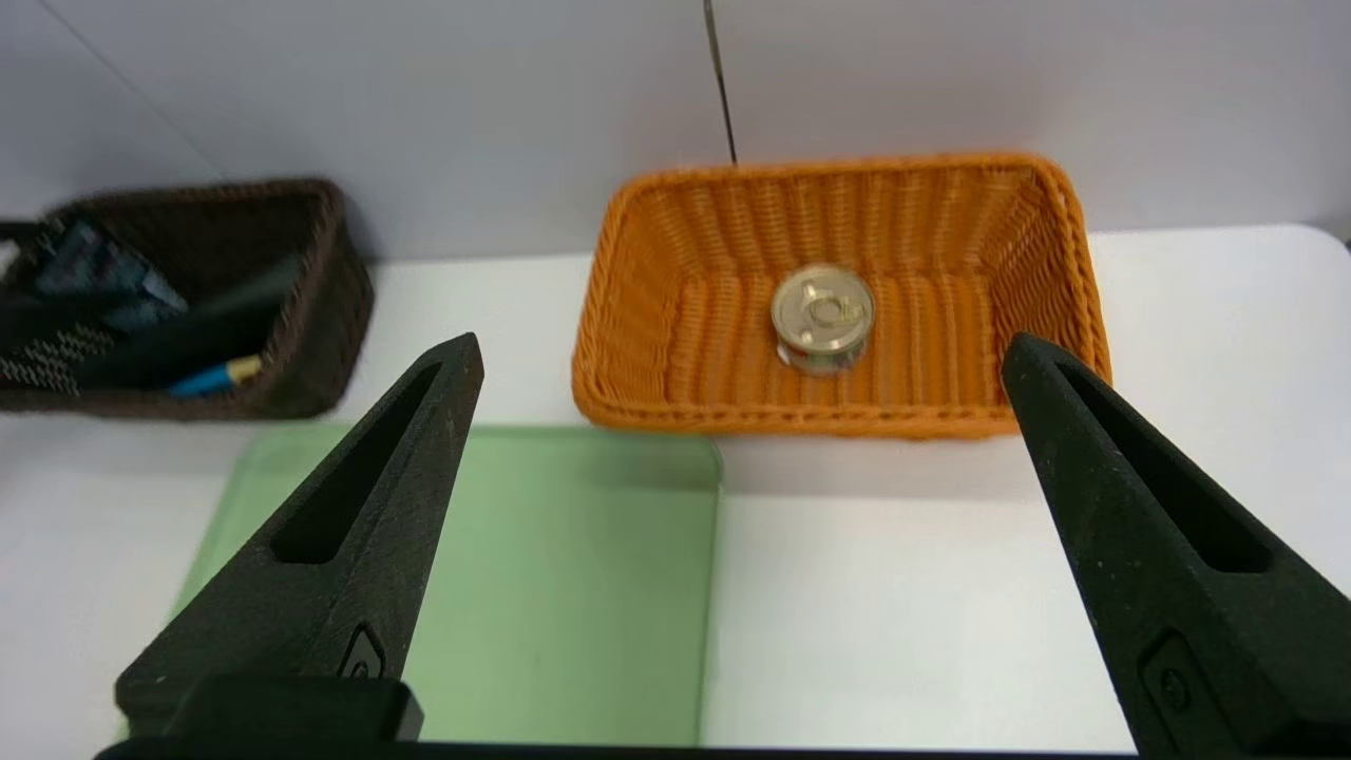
Question: Looking at this photo, is the dark basket near (213, 233) or the orange basket near (954, 228) farther from where the picture was taken?
Answer: the dark basket

Question: how long is the thing, the orange basket near (954, 228)
Answer in cm.
Answer: 29.5 centimeters

Question: Tell me the width of the tin can near (823, 297) in the real world. Answer in cm.
Answer: 6.4 centimeters

